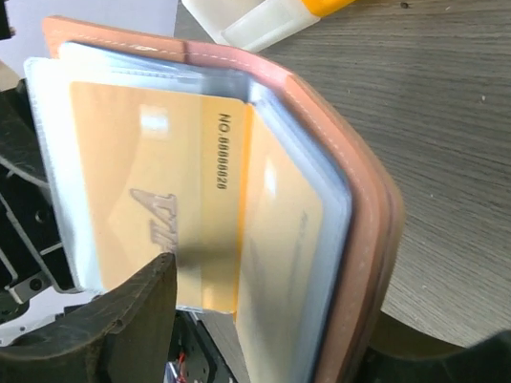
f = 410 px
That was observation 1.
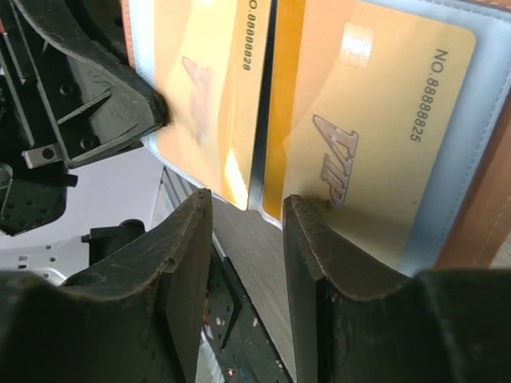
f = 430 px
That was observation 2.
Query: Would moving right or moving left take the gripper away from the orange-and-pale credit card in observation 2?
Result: Left.
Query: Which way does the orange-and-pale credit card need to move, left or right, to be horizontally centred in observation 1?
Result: Right.
